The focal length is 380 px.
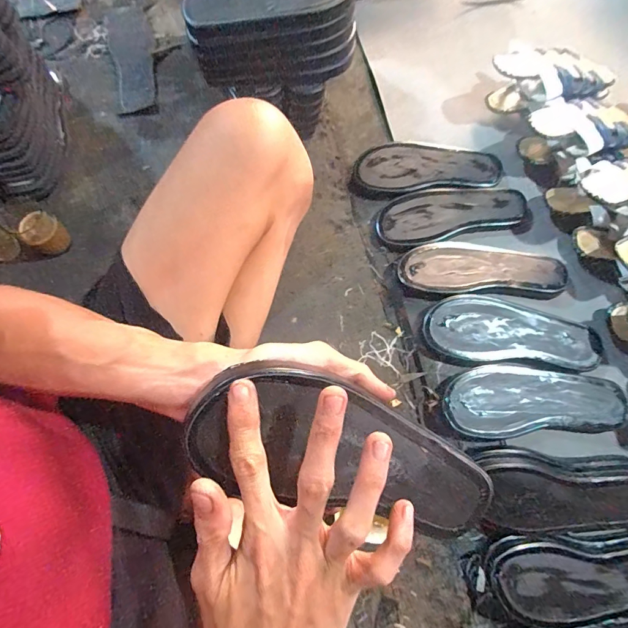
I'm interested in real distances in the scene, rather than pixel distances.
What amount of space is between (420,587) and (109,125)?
36.41 inches

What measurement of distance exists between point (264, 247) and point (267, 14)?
1.172 ft

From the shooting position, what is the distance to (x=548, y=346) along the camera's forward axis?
569 millimetres

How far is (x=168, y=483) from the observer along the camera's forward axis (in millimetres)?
402

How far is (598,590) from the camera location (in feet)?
1.624

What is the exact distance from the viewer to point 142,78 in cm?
74.0

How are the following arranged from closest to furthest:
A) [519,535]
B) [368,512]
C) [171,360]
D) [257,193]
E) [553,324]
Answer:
[368,512] < [171,360] < [257,193] < [519,535] < [553,324]

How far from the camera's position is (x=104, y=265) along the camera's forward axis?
2.125ft

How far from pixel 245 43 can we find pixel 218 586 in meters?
0.620

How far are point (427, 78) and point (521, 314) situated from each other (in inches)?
19.56

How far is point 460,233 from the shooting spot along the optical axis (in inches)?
25.60

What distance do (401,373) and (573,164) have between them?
46.7 centimetres

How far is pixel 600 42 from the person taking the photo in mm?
767

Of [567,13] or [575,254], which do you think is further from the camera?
[567,13]

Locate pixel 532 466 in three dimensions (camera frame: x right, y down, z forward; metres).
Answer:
(0.297, 0.207, 0.522)

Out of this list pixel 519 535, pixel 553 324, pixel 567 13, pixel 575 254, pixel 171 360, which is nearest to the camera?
pixel 171 360

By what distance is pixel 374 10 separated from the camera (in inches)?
30.32

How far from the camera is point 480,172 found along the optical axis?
682 millimetres

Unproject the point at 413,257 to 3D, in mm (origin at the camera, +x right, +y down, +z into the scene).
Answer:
(164, -93, 632)

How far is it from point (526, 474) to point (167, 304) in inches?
19.80

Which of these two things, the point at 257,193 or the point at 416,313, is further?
the point at 416,313

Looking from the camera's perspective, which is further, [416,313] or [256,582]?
[416,313]

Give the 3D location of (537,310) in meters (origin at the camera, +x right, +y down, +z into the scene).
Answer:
(0.338, -0.005, 0.583)
